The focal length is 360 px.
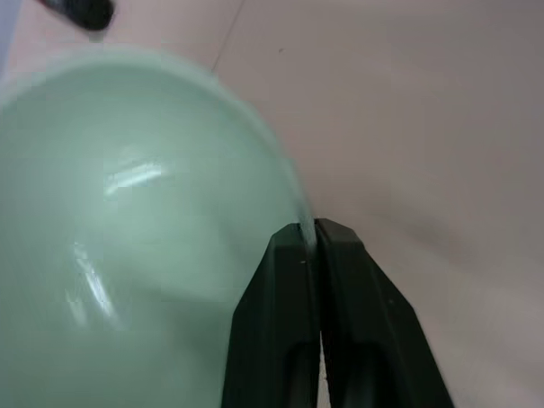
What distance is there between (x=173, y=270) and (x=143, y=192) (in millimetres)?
30

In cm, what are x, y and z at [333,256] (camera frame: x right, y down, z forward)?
(1.2, 1.1, 7.2)

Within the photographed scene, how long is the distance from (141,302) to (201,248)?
0.102ft

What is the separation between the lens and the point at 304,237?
7.8 centimetres

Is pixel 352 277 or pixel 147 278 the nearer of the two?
pixel 352 277

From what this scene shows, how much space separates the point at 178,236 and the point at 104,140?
4.1 centimetres

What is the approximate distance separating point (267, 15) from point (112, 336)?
17.9 cm

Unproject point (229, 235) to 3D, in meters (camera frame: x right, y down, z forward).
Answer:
(-0.014, 0.010, 0.119)

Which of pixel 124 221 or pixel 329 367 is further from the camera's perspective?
pixel 124 221

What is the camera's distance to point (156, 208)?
12.8cm

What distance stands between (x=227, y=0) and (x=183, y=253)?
0.18m

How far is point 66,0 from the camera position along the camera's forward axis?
0.31m

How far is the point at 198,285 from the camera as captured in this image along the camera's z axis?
124 millimetres

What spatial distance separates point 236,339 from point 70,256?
0.10 m

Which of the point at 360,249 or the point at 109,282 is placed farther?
the point at 109,282

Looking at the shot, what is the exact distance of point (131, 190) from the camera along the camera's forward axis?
5.08 inches

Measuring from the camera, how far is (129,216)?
130mm

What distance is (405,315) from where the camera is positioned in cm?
6.3

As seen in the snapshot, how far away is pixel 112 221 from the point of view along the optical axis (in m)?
0.13

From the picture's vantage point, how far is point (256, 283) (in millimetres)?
70

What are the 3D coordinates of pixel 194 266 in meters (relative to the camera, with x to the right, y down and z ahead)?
(-0.027, 0.022, 0.125)
